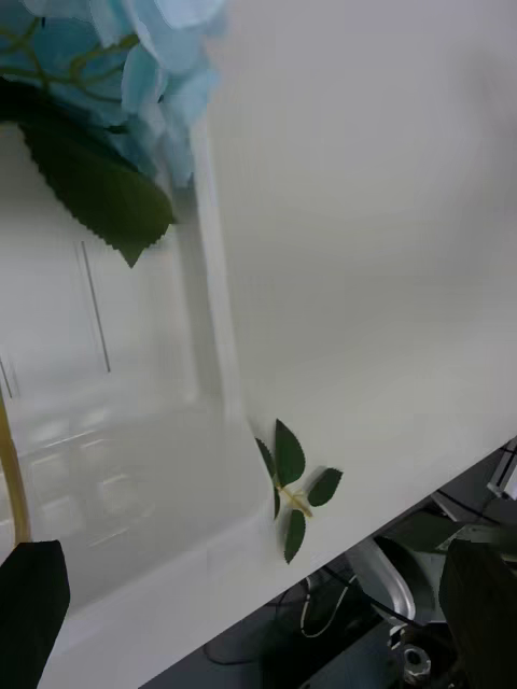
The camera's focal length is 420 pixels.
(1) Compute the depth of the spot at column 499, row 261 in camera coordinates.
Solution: It's roughly 46 centimeters from the lens.
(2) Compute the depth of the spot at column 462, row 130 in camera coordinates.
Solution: It's roughly 39 centimeters from the lens.
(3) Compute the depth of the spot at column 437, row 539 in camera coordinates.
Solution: It's roughly 66 centimeters from the lens.
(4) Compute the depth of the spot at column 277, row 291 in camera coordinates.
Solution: It's roughly 31 centimeters from the lens.
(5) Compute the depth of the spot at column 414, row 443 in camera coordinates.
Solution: It's roughly 44 centimeters from the lens.
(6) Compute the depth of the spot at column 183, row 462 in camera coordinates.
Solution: It's roughly 22 centimeters from the lens.
